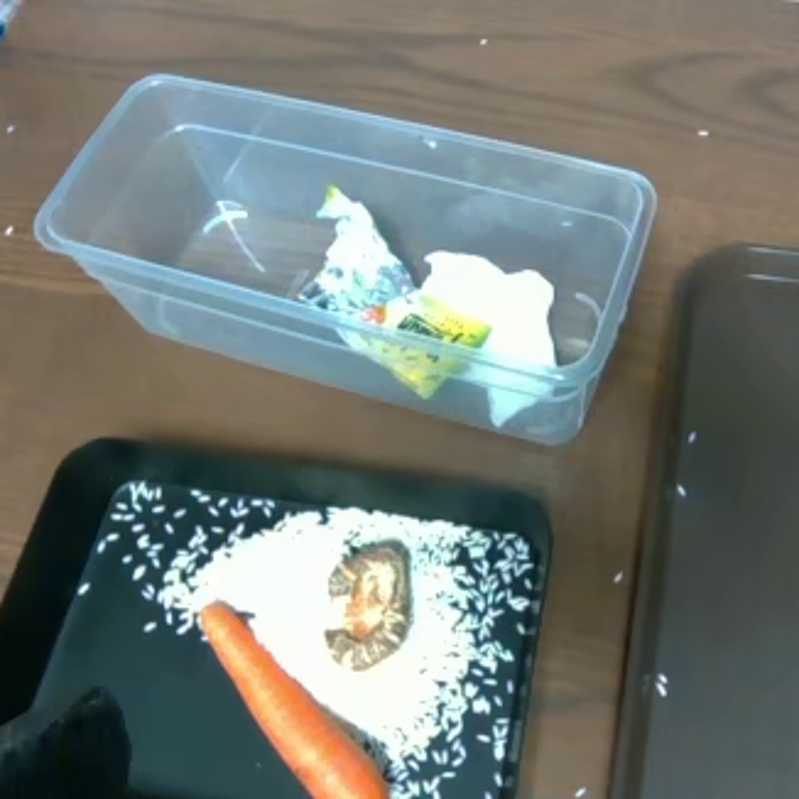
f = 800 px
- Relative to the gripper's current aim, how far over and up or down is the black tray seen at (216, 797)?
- 138 millimetres to the left and 251 millimetres down
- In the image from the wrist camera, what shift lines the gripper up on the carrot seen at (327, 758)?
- 81 millimetres to the left and 220 millimetres down
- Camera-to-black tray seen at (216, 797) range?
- approximately 383 millimetres
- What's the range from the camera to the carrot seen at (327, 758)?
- approximately 365 millimetres
